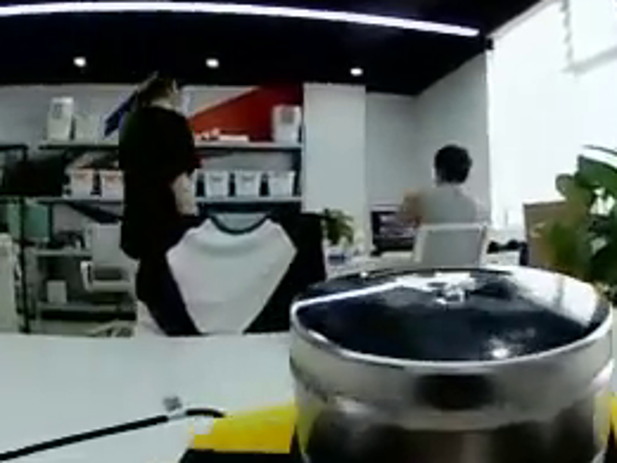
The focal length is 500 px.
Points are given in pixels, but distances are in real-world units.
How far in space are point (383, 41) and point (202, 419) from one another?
467.5 centimetres

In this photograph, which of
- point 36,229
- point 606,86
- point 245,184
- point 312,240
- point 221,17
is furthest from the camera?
point 245,184

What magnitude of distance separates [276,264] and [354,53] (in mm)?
4295

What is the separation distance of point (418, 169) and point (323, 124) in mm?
1143

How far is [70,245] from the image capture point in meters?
4.65

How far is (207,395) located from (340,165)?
14.924 feet

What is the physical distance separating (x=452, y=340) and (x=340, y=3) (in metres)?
4.22

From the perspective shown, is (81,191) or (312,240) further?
(81,191)

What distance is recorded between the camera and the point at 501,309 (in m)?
0.07

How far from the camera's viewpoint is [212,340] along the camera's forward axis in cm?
95.7

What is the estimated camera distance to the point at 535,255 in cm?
93.2

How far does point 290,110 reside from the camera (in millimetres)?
4976

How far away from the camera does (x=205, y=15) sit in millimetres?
4239

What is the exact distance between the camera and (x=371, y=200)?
5.14 m

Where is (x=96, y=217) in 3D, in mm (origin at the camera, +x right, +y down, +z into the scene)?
(-2210, -95, 4813)

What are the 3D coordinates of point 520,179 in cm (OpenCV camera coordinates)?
(164.1, -40.0, 361.4)

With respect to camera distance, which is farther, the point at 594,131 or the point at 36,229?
the point at 36,229

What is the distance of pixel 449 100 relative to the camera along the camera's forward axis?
15.387ft

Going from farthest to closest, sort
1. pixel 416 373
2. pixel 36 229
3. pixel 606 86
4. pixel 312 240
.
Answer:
pixel 36 229 → pixel 606 86 → pixel 312 240 → pixel 416 373

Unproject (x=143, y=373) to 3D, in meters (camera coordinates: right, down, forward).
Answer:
(-0.265, 0.217, 0.726)

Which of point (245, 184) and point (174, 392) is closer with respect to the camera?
point (174, 392)

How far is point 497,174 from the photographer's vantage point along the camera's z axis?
394.7 cm

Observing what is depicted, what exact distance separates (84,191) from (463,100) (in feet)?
12.68
